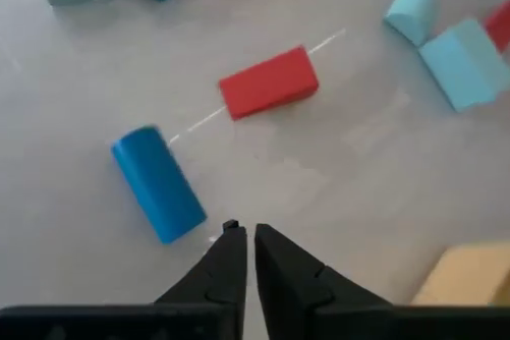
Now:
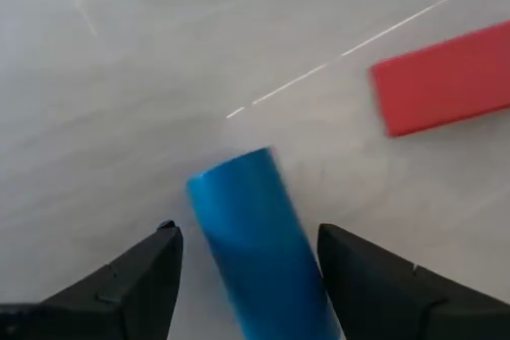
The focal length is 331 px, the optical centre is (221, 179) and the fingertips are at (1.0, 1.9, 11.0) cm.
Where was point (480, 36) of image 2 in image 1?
[270, 62]
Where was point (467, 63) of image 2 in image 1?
[266, 76]
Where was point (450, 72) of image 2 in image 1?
[258, 82]
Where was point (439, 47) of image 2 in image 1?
[250, 69]
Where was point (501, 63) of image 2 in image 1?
[282, 76]
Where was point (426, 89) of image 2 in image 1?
[247, 91]
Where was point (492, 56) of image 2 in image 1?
[277, 72]
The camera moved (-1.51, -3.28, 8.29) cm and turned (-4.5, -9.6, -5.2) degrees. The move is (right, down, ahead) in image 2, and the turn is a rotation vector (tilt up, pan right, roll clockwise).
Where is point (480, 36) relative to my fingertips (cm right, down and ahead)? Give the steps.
In image 1: (270, 62)
Lens distortion: small
Corrected for the turn = (270, 62) rotated by (4.5, 9.6, 5.2) degrees = (344, 34)
Shift in x = 344 - 480 = -136 px
Pixels from centre = 344 - 221 = 123 px
Depth = (focal length * move right - pixels from centre * move ahead) / shift = (331 * (-1.51) - 123 * 8.29) / (-136) = (-499.81 - 1019.67) / (-136) = -1519.48 / (-136) = 11.2 cm
Right of the camera = (x - centre x) * depth / focal length = (480 - 221) * 11.2 / 331 = 8.8 cm
Down from the camera = (y - centre y) * depth / focal length = (36 - 179) * 11.2 / 331 = -4.8 cm
From the fingertips = (right, down, depth) - fingertips = (8.8, -4.8, 11.2) - (1.0, 1.9, 11.0) = (7.8, -6.7, 0.2) cm
Is that point where the fingertips would close? no
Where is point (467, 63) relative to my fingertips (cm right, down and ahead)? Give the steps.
In image 1: (266, 76)
Lens distortion: small
Corrected for the turn = (266, 76) rotated by (4.5, 9.6, 5.2) degrees = (338, 49)
Shift in x = 338 - 467 = -129 px
Pixels from centre = 338 - 221 = 117 px
Depth = (focal length * move right - pixels from centre * move ahead) / shift = (331 * (-1.51) - 117 * 8.29) / (-129) = (-499.81 - 969.93) / (-129) = -1469.74 / (-129) = 11.4 cm
Right of the camera = (x - centre x) * depth / focal length = (467 - 221) * 11.4 / 331 = 8.5 cm
Down from the camera = (y - centre y) * depth / focal length = (63 - 179) * 11.4 / 331 = -4.0 cm
From the fingertips = (right, down, depth) - fingertips = (8.5, -4.0, 11.4) - (1.0, 1.9, 11.0) = (7.5, -5.9, 0.4) cm
Is that point where the fingertips would close? no
